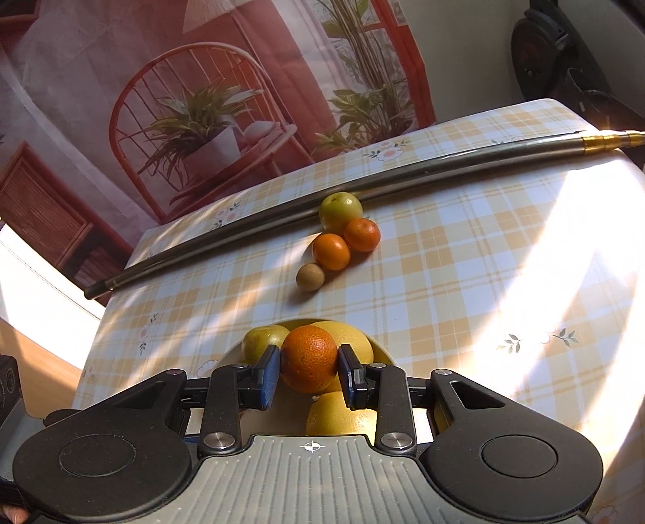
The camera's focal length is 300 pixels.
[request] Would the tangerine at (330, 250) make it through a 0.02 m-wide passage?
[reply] No.
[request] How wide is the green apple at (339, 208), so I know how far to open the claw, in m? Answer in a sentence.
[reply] The green apple at (339, 208) has a width of 0.047 m.
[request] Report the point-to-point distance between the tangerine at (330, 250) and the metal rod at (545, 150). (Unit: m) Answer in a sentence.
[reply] The tangerine at (330, 250) and the metal rod at (545, 150) are 0.282 m apart.
